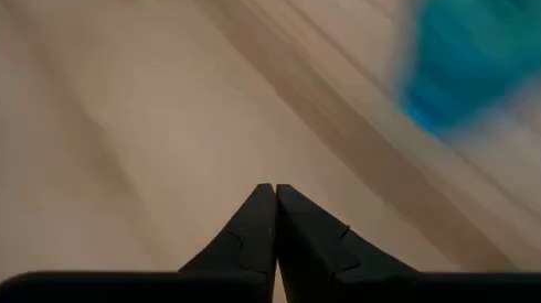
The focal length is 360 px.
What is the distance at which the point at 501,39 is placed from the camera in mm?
222

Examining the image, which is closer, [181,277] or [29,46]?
[181,277]

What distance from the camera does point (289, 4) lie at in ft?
0.82

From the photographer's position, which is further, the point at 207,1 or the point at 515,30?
the point at 207,1

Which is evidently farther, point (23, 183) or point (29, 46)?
point (29, 46)

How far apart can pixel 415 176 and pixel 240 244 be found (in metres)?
0.16

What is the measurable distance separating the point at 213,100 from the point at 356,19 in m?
0.11

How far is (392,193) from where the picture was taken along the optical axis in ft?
0.67

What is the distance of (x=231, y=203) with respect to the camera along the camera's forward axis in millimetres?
214

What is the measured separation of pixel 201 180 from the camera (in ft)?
0.72

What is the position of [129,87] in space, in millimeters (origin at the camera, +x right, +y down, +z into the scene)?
(-100, -46, 247)

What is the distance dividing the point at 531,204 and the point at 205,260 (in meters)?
0.20

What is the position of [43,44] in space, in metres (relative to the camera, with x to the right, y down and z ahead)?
(-0.182, -0.086, 0.270)

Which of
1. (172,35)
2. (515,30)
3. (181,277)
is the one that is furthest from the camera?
(172,35)

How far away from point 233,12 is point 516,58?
180mm

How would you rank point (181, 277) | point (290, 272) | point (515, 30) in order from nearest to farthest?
point (181, 277) → point (290, 272) → point (515, 30)

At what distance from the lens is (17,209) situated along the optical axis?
0.757 feet

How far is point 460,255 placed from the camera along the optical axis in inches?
7.55

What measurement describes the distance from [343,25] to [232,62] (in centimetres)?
7.8

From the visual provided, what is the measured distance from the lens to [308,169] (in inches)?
8.44

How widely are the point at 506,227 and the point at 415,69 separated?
9.9 cm

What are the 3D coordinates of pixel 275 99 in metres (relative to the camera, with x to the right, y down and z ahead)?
(0.003, -0.033, 0.230)

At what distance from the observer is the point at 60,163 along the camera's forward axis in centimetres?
23.7
